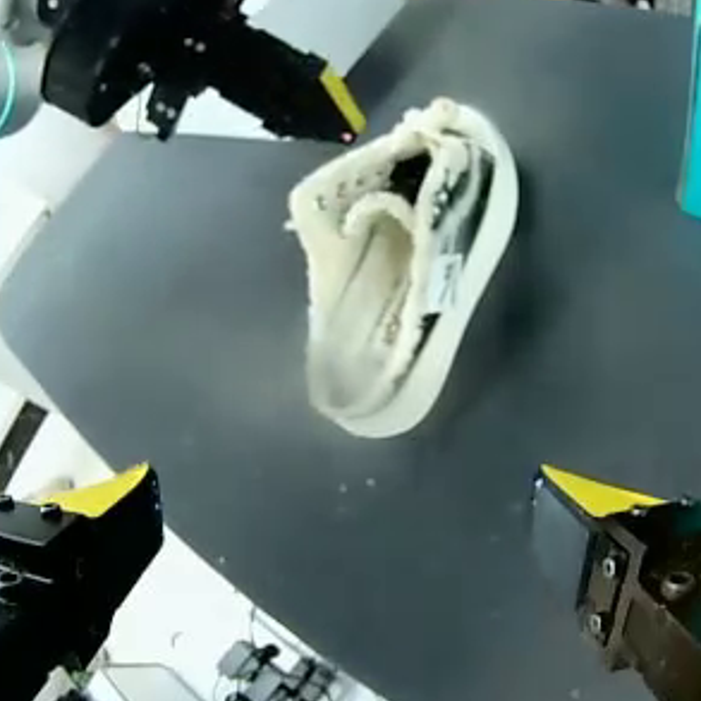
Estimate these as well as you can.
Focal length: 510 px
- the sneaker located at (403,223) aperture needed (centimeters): 12
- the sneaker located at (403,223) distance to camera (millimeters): 301
